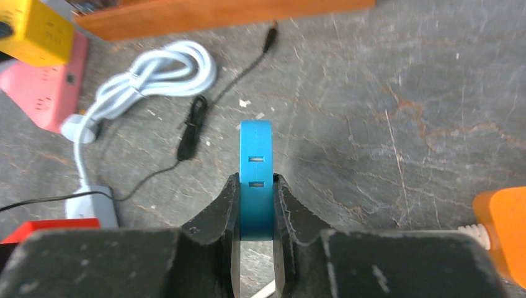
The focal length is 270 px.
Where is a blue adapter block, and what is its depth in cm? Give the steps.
Location: (256, 170)
Edges: (256, 120), (256, 240)
Span in the image = 240 - 120 = 120 px
Actual span ~ 6.0 cm
Distance = focal length * actual span / span in the image = 270 * 6.0 / 120 = 13.5 cm
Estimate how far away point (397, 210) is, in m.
0.179
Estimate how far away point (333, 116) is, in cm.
21.1
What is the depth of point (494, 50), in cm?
17.3
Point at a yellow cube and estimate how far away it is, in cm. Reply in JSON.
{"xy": [39, 45], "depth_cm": 31.9}
